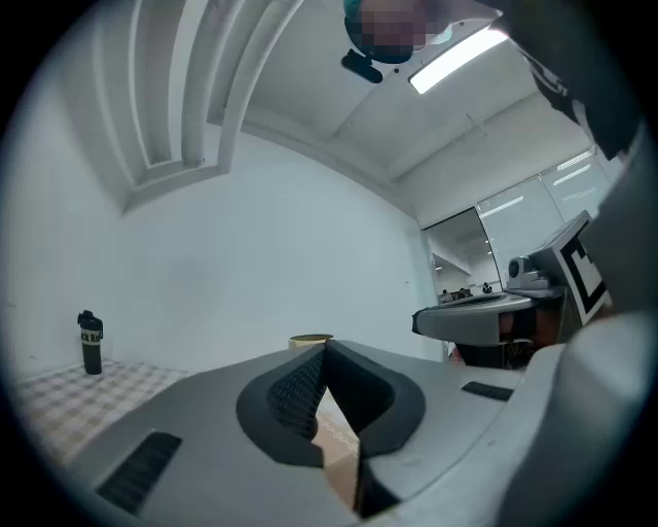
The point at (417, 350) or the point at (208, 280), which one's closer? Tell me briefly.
The point at (208, 280), it seems.
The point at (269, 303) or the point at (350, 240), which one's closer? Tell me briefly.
The point at (269, 303), it seems.
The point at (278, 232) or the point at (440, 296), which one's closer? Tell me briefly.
The point at (278, 232), it seems.
